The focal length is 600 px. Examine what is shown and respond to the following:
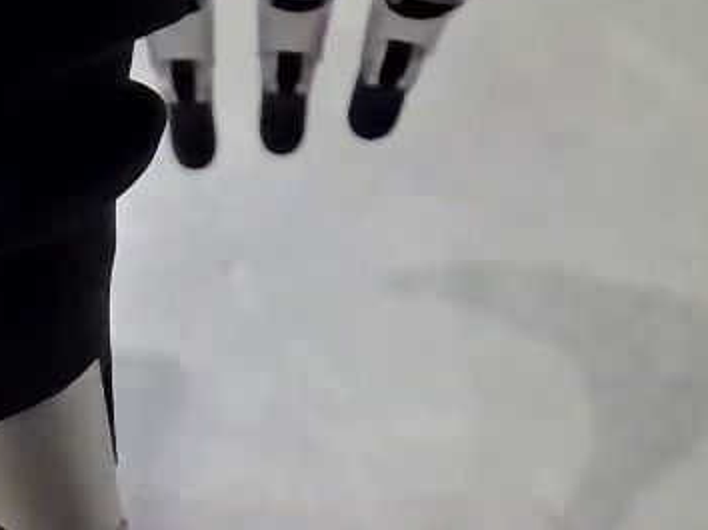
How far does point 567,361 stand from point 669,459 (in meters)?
0.065

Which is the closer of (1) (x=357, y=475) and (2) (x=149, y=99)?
(2) (x=149, y=99)

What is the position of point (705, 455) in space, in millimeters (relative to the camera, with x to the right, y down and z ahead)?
(162, 88, 301)

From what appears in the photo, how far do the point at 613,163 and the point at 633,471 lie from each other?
0.145m

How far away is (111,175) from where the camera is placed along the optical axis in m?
0.059

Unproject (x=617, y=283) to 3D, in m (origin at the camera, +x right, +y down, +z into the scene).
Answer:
(0.124, 0.008, 0.302)

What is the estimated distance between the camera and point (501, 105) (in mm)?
301

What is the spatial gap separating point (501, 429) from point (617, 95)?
0.175 metres

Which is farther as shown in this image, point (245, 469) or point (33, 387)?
point (245, 469)

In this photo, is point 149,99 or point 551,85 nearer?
point 149,99

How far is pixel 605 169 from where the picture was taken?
30.8 centimetres

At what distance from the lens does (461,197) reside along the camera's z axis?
291 millimetres

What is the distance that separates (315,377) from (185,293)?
0.224 ft

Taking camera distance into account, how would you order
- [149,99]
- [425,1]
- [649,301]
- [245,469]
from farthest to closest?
[649,301] → [245,469] → [425,1] → [149,99]

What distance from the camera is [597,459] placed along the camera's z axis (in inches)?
11.39

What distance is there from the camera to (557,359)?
0.955ft

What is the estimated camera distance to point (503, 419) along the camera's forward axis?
0.282 meters

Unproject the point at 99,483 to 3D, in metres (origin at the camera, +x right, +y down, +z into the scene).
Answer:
(-0.035, 0.030, 0.080)

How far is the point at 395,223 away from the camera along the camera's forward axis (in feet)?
0.928

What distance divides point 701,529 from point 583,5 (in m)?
0.257

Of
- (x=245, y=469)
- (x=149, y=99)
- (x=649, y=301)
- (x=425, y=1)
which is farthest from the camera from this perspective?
(x=649, y=301)

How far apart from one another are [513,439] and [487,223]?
9.9 centimetres

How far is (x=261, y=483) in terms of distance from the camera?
257 mm
